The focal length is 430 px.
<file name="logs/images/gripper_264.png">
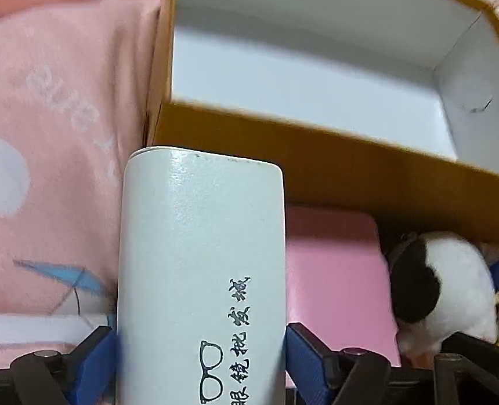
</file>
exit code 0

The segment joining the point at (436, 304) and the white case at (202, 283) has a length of 14.7 cm.
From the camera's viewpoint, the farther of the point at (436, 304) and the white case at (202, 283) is the point at (436, 304).
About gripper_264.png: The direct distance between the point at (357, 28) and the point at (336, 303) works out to 29.3 cm.
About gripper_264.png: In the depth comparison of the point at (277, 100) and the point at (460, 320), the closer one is the point at (460, 320).
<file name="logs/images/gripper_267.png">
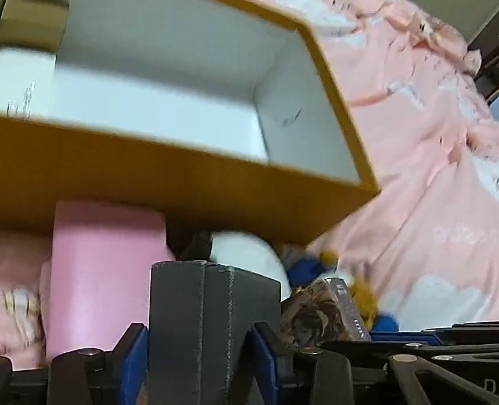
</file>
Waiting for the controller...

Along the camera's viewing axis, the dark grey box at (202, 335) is 12.5 cm out.
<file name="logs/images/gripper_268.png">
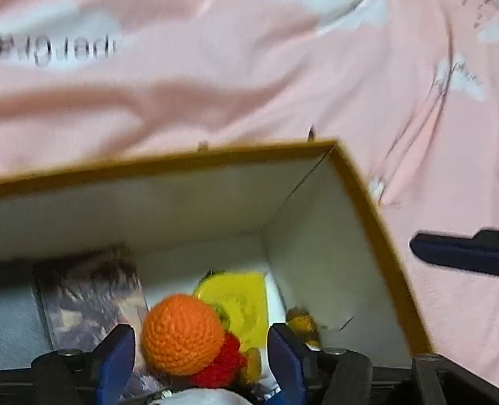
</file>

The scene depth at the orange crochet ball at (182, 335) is 20.3 cm.
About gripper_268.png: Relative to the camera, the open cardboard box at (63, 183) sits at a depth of 17.0 cm.
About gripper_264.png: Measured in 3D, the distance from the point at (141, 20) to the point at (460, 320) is 32.2 cm.
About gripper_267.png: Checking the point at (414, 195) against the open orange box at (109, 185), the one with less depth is the open orange box at (109, 185).
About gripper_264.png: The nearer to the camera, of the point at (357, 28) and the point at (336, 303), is the point at (336, 303).
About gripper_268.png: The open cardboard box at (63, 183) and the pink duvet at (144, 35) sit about 25.1 cm from each other.
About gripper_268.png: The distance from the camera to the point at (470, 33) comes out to 71.1 cm.
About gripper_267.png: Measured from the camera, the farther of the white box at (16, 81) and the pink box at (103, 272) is the white box.
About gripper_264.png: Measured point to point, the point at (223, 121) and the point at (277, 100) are 17.1 cm apart.
